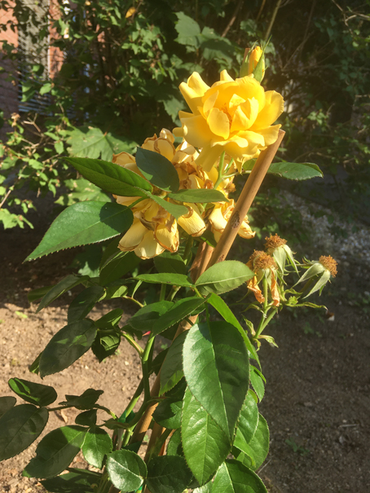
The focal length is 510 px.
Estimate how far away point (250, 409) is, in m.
0.42
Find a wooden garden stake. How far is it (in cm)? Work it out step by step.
Pixel: (211, 260)
Edge pixels: (145, 490), (279, 130)
Size in the image = sqrt((279 - 145)^2 + (490 - 130)^2) = 384 px
Actual size ≈ 30.5 cm
Depth = focal length * actual size / size in the image = 510 * 30.5 / 384 = 40.5 cm
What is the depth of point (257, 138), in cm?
34.9
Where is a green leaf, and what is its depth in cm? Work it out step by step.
Pixel: (218, 371)
Edge pixels: (210, 323), (230, 438)
Size in the image = sqrt((230 - 210)^2 + (438 - 323)^2) = 117 px
Actual size ≈ 7.4 cm
Depth = focal length * actual size / size in the image = 510 * 7.4 / 117 = 32.3 cm
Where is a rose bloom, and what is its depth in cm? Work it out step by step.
Pixel: (153, 215)
Edge pixels: (150, 257), (173, 135)
Size in the image = sqrt((173 - 150)^2 + (257 - 135)^2) = 124 px
Actual size ≈ 9.0 cm
Depth = focal length * actual size / size in the image = 510 * 9.0 / 124 = 37.0 cm
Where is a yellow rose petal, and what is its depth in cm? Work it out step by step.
Pixel: (270, 110)
Edge pixels: (258, 129), (279, 94)
Size in the image = sqrt((279 - 258)^2 + (129 - 94)^2) = 41 px
Actual size ≈ 2.9 cm
Depth = focal length * actual size / size in the image = 510 * 2.9 / 41 = 36.1 cm
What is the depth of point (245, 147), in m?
0.35
